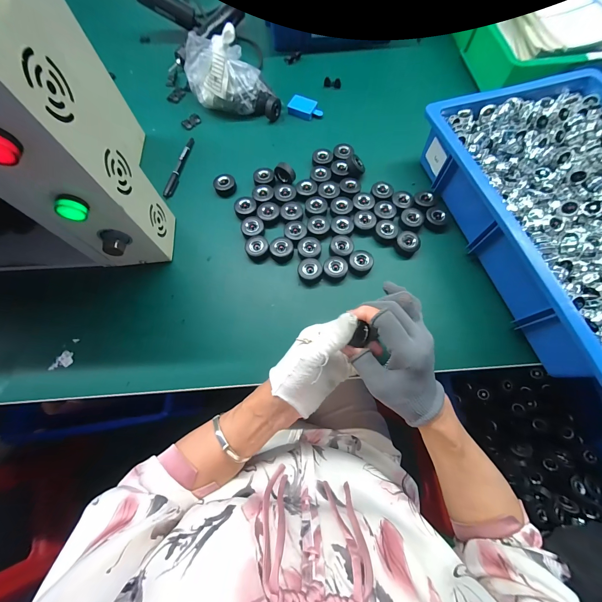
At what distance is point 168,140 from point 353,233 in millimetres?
398

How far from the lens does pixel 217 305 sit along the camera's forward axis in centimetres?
41.1

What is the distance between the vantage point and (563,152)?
0.39m

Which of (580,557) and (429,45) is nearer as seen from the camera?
(580,557)

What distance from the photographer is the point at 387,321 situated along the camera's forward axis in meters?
0.27

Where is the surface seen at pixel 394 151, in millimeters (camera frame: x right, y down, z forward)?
(178, -284, 505)

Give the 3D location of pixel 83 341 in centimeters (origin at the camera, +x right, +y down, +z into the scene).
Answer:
(-31.1, 5.8, 38.1)

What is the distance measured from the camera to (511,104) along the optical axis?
40.5cm

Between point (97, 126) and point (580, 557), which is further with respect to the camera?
point (580, 557)

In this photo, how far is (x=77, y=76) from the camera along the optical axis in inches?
10.10

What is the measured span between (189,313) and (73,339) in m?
0.16

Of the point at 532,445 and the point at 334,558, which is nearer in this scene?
the point at 334,558

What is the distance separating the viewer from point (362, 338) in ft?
1.01

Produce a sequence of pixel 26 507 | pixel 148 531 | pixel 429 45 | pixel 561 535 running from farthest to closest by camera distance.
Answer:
1. pixel 26 507
2. pixel 429 45
3. pixel 561 535
4. pixel 148 531

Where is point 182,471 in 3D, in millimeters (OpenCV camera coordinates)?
(-134, 195, 303)

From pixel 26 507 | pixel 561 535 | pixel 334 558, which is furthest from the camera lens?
pixel 26 507

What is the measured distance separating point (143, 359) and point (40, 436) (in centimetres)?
74.2

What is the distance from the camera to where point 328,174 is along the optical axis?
1.530 feet

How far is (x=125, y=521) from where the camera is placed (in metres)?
0.27

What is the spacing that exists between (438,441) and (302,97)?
0.63 meters

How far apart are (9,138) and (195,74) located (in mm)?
414

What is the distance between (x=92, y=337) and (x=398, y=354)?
417 millimetres

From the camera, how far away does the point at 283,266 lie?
429 millimetres
